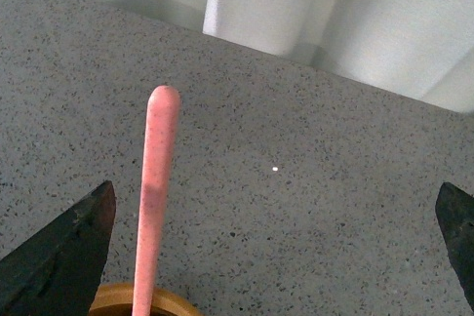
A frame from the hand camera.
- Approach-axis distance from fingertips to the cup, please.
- 1.2 centimetres
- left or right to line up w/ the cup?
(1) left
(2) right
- 1
